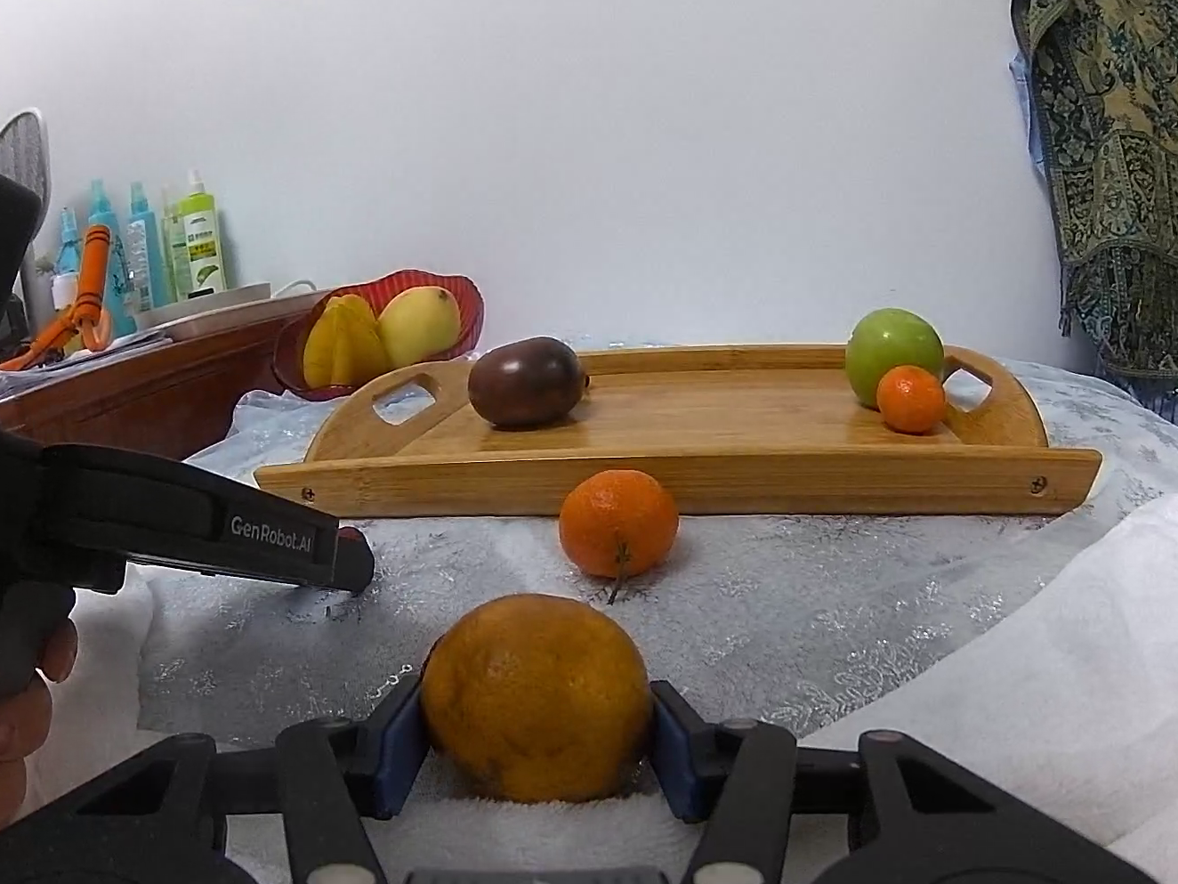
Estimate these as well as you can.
For the large orange located at (x=537, y=696), the width is 0.043 metres.
Given the tray located at (x=735, y=427) and the large orange located at (x=537, y=696), the farther one from the lens is the tray.
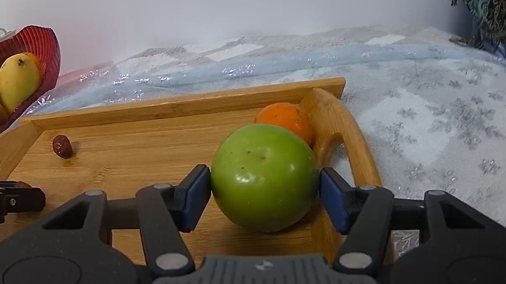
For the green apple, the width is 0.046 metres.
Given the green apple and the red basket, the farther one from the lens is the red basket.
